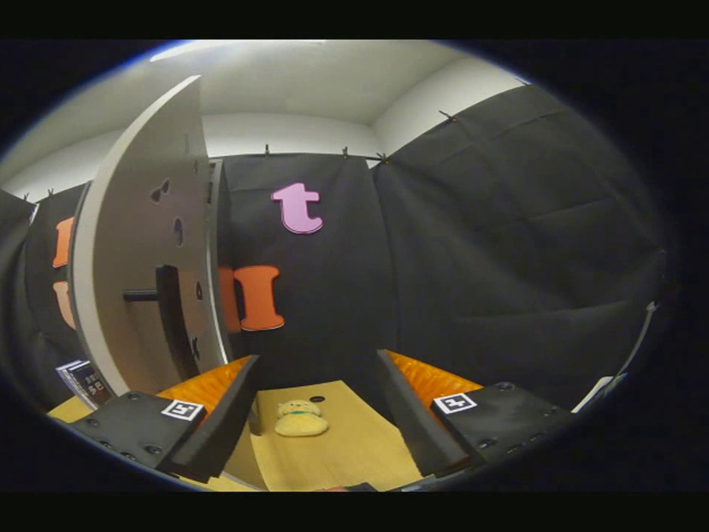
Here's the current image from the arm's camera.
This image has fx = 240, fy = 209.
Question: Quick one: depth of the small yellow plush toy at (300, 420)? Round it.
Answer: approximately 0.57 m

Question: how far away is the wooden table at (346, 451) from the camera in this shot
Round it.
Answer: approximately 0.46 m

Question: Is the spot at (334, 382) or the spot at (205, 428) the nearer one?
Answer: the spot at (205, 428)

Question: From the camera's point of view, is the spot at (320, 408) or the spot at (173, 411) farther away?
Answer: the spot at (320, 408)

Question: Please compare the spot at (203, 386) and the spot at (350, 441) and say which is nearer to the camera.
Answer: the spot at (203, 386)

Question: The spot at (332, 370) — depth? Round it.
Answer: approximately 0.91 m

Question: how far is the wooden table at (346, 451) from the spot at (320, 408) in real life
Round it.
Answer: approximately 0.26 m

